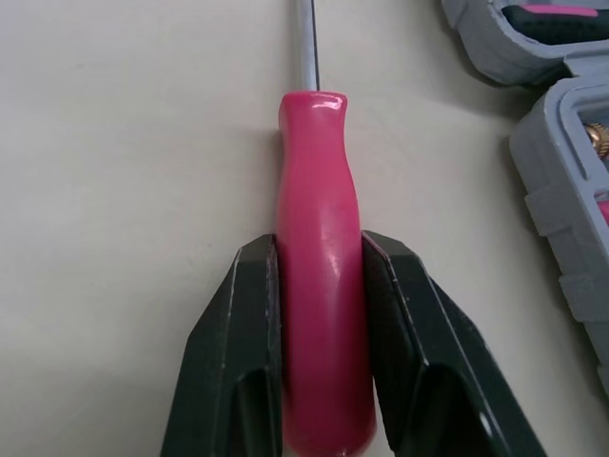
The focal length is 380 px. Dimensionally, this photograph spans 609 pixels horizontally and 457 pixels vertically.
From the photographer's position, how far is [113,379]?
0.086 m

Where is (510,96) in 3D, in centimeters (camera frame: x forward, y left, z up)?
(12.4, -6.9, 4.4)

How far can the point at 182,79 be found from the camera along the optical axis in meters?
0.112

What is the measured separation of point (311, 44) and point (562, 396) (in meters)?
0.121

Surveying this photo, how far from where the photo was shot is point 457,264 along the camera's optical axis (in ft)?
0.333

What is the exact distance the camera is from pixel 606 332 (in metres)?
0.091

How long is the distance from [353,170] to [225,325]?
6.5cm

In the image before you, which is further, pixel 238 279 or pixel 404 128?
pixel 404 128

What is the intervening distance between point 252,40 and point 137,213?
65 mm

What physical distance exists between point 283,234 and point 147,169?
0.045 meters

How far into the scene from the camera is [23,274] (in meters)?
0.091

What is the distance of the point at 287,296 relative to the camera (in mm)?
81

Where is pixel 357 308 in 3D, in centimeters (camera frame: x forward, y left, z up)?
(7.9, -1.1, -1.7)

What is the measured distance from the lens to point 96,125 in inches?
4.15

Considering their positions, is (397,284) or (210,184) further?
(210,184)

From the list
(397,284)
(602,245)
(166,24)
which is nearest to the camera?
(397,284)

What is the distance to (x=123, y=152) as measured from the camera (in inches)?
4.09

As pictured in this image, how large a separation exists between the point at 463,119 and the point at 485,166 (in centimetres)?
1.7

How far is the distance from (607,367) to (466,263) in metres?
0.040

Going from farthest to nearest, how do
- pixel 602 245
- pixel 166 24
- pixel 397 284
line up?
pixel 166 24 > pixel 602 245 > pixel 397 284

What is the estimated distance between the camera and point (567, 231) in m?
0.097

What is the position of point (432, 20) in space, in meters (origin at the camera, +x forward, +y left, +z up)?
(0.127, -0.044, 0.072)
